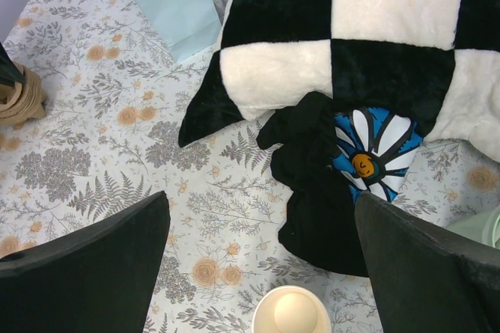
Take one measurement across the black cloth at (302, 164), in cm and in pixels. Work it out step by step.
Physical span: about 23.6 cm
Edge pixels: (290, 107), (326, 269)
Apparent span = sqrt((326 - 290)^2 + (269 - 107)^2) = 166 px
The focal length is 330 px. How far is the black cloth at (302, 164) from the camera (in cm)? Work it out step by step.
Distance = focal length * physical span / apparent span = 330 * 23.6 / 166 = 46.9 cm
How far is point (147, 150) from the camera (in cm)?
58.2
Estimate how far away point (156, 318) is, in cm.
48.4
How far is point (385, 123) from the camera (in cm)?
43.1
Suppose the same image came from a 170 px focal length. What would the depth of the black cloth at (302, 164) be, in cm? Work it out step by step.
Distance = focal length * physical span / apparent span = 170 * 23.6 / 166 = 24.2 cm
